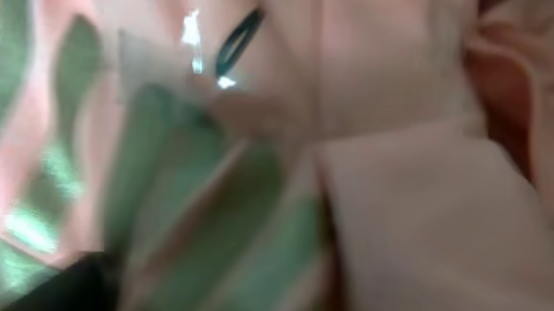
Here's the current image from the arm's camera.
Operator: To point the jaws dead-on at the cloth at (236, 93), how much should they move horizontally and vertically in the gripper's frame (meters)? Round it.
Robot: left 0.01 and up 0.04
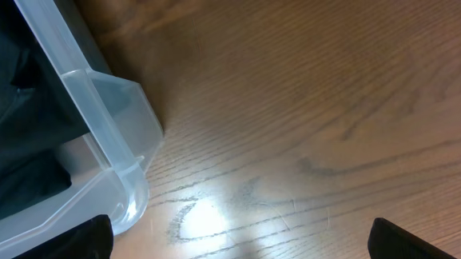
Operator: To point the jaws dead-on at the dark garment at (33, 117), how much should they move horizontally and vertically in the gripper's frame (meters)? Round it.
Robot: left 0.16 and up 0.01
